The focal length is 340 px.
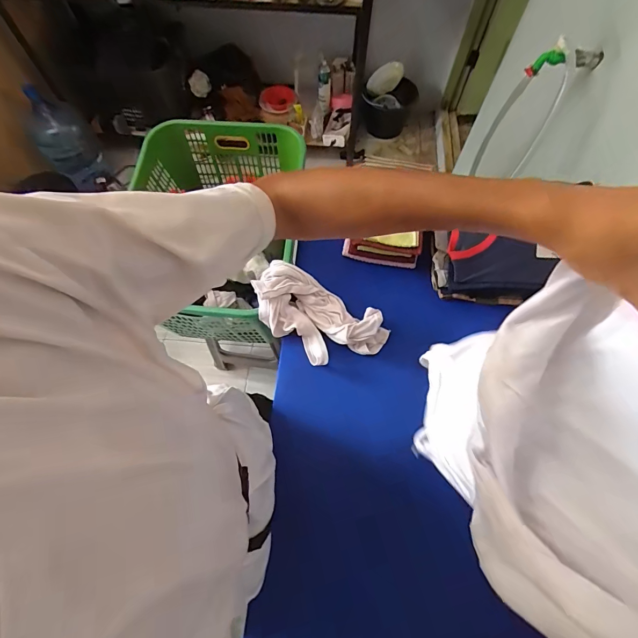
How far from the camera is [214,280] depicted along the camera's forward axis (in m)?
0.283

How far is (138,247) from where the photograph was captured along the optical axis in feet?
0.762

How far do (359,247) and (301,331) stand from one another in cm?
23.3

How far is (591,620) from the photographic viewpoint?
0.233 m

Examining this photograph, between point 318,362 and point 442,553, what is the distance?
386mm

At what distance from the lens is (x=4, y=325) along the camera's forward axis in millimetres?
175

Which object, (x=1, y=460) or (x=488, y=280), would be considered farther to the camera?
(x=488, y=280)

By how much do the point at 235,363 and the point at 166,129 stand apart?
0.855 meters

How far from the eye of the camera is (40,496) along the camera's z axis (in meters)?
0.163

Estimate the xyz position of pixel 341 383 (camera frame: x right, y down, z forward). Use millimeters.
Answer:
(45, 130, 697)

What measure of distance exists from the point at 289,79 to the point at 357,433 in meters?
1.987

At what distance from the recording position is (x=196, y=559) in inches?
10.29

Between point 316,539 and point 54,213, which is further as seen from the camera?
point 316,539

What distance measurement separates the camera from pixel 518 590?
0.278 m

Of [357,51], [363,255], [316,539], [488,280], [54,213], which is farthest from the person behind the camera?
[357,51]

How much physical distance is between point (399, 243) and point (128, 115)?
6.073 ft

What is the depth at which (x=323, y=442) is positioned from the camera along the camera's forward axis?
679 mm

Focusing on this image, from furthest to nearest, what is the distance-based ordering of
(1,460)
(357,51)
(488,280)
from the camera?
1. (357,51)
2. (488,280)
3. (1,460)

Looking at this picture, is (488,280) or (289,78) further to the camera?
(289,78)

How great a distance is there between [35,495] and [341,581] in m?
0.570

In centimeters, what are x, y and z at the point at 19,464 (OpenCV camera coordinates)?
(-14.2, 6.9, 16.2)

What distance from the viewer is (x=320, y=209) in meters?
0.306

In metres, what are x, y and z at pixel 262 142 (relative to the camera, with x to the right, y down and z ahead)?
(-0.159, -0.500, 0.972)
